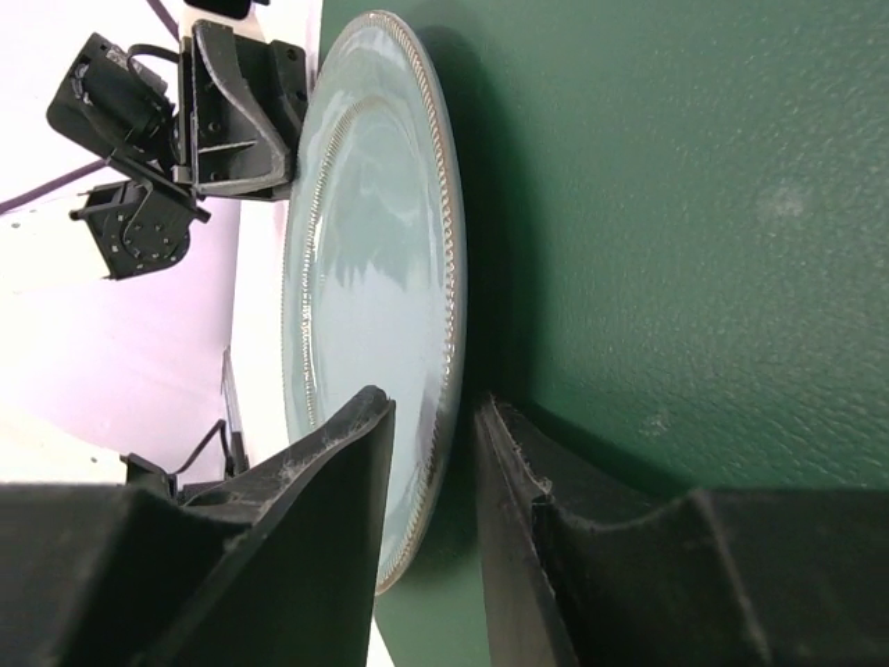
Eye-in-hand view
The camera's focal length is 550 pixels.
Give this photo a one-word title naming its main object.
Plate
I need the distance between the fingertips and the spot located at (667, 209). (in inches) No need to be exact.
3 in
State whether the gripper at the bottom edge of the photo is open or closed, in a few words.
Partly open
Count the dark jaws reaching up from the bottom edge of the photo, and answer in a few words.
Two jaws
